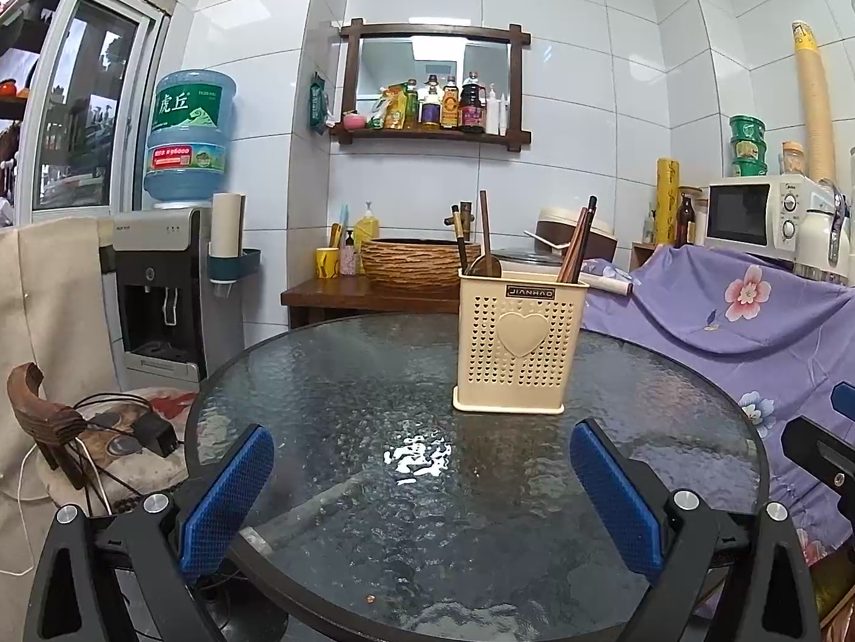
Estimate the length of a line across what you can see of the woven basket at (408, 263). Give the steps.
Physical span: about 14.0 cm
Edge pixels: (409, 288), (410, 239)
Apparent span = sqrt((410 - 409)^2 + (288 - 239)^2) = 49 px
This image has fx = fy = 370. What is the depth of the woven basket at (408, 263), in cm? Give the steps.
Distance = focal length * physical span / apparent span = 370 * 14.0 / 49 = 105.7 cm
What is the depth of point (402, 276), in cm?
105.9
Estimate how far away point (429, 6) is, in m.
1.19
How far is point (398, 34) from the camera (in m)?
1.21
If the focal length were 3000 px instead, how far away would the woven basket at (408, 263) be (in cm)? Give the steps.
Distance = focal length * physical span / apparent span = 3000 * 14.0 / 49 = 857.1 cm
